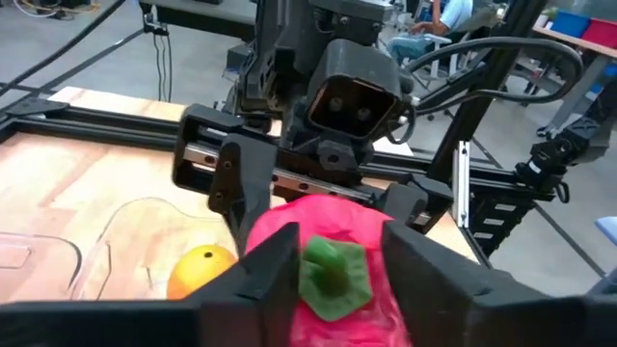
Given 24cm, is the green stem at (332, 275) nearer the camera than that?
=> Yes
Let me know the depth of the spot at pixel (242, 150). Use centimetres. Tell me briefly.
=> Approximately 15.7cm.
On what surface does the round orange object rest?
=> The round orange object rests on a light wooden tabletop.
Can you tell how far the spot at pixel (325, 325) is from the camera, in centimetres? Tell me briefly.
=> It's 9.5cm away.
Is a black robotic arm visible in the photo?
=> Yes, one is visible.
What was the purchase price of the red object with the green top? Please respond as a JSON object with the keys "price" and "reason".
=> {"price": null, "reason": "The price cannot be determined from the photo."}
